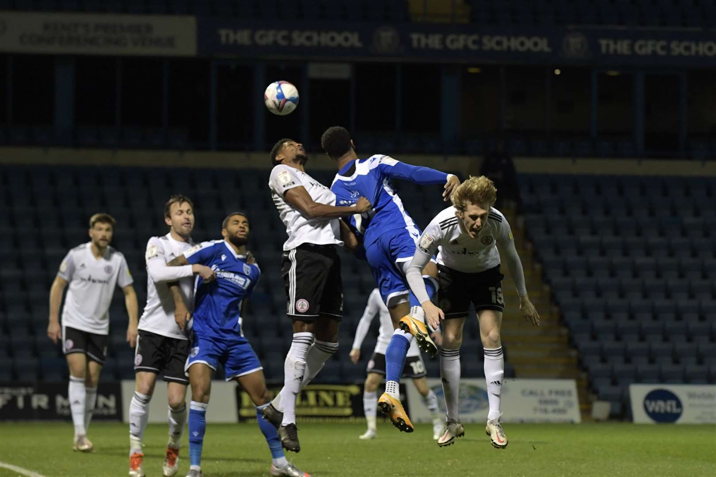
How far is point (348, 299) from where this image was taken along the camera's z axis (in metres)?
42.7

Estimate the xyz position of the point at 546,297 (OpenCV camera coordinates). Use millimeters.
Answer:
(3847, 1207, 46125)

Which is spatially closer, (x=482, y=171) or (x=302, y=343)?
(x=302, y=343)

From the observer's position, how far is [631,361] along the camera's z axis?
41937 millimetres

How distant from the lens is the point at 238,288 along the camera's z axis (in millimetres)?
19266

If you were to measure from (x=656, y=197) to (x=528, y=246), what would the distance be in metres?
3.94

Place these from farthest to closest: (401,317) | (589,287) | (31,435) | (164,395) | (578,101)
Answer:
(578,101) > (589,287) > (164,395) > (31,435) > (401,317)

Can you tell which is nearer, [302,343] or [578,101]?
[302,343]

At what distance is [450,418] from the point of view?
1777 centimetres

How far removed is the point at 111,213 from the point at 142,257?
2302 mm

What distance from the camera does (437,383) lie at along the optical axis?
3722 cm

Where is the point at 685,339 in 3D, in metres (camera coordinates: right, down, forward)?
(6.30, 1.95, 43.34)

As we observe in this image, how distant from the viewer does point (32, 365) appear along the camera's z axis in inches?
1528

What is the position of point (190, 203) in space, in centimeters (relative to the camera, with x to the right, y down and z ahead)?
(-153, -32, 2061)

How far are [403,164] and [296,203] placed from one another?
945 mm

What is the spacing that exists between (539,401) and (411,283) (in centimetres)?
2218

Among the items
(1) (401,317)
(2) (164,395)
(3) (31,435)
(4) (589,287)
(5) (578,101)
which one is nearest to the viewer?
(1) (401,317)

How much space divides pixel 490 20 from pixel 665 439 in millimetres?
24242

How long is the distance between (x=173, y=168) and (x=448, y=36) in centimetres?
706

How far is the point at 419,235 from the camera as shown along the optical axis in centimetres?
1852

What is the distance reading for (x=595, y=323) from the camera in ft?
141

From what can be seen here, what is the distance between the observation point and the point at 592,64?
171ft

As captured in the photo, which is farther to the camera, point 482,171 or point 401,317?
point 482,171
